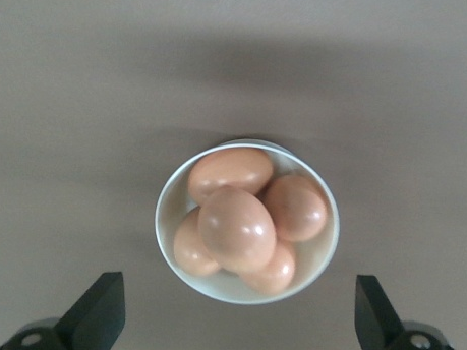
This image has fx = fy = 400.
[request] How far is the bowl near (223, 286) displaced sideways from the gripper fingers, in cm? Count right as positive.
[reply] -2.1
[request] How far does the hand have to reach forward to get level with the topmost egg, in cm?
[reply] 9.3
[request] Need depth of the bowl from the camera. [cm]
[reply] 27.8
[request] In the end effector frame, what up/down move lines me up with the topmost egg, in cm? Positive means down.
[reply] -3.1
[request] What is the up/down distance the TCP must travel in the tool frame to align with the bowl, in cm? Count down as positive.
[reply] 5.6
